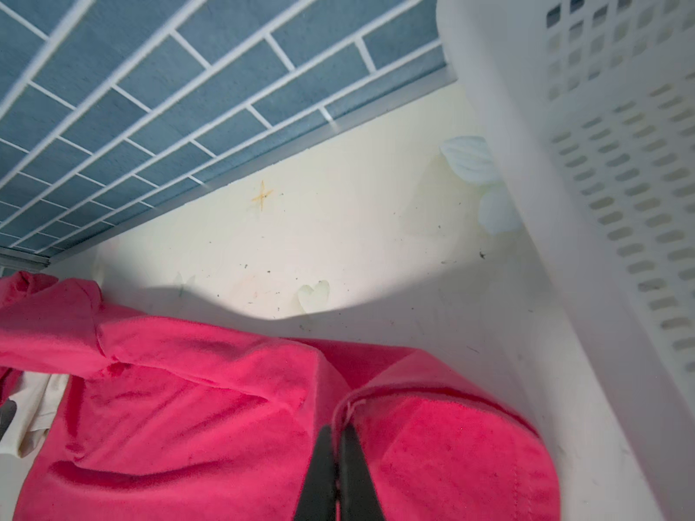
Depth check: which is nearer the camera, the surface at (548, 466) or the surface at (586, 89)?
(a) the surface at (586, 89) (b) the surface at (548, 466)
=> b
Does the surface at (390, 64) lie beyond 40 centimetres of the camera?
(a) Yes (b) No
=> b
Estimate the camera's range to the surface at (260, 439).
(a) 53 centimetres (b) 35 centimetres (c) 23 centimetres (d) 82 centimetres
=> c
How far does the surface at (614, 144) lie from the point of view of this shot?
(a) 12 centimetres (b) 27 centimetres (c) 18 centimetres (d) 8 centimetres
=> c
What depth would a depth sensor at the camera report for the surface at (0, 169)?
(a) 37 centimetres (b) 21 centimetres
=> a
